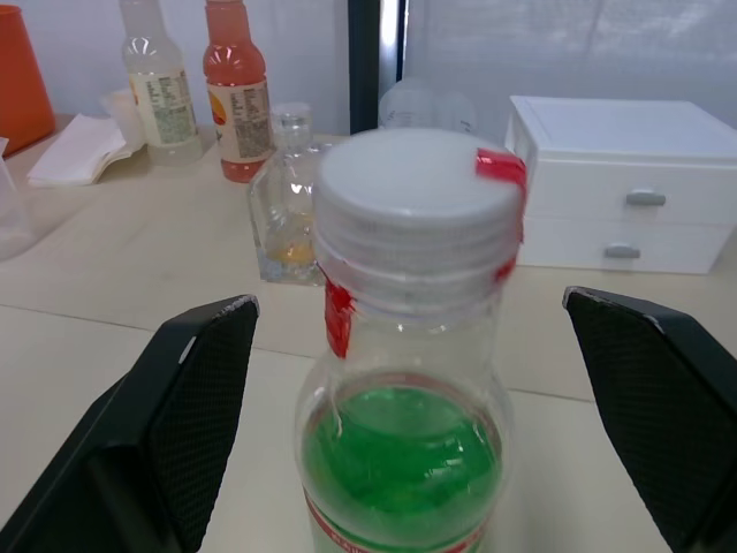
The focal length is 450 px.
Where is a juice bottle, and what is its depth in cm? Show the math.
Position in the image: (234, 60)
Edges: (209, 93), (266, 87)
Size in pixels = sqrt((266 - 209)**2 + (93 - 87)**2) = 57 px
True size ~ 5.7 cm
Depth = focal length * true size / size in pixels = 450 * 5.7 / 57 = 45.0 cm
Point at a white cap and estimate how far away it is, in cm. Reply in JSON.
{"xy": [416, 233], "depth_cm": 6.7}
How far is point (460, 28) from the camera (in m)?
0.647
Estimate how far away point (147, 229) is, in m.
0.423
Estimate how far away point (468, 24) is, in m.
0.641
